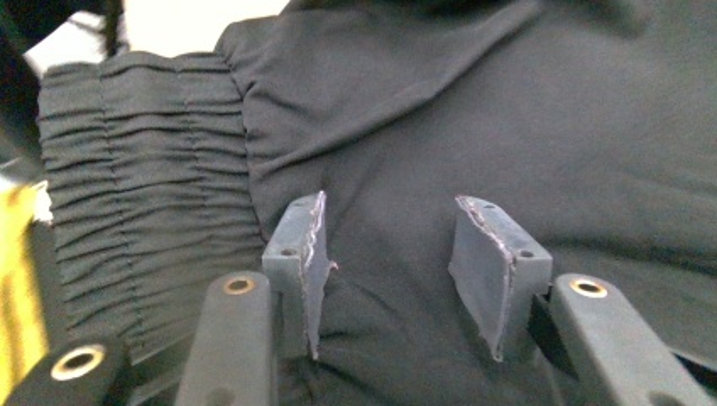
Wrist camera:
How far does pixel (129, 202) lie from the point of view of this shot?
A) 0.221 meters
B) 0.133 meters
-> B
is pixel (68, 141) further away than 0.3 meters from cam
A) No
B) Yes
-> A
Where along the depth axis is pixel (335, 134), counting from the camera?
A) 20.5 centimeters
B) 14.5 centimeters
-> B
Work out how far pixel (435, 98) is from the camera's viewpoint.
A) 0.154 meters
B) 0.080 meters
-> A
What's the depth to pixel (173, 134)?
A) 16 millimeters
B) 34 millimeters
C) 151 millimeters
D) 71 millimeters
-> C
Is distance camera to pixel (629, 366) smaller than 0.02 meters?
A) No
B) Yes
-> A
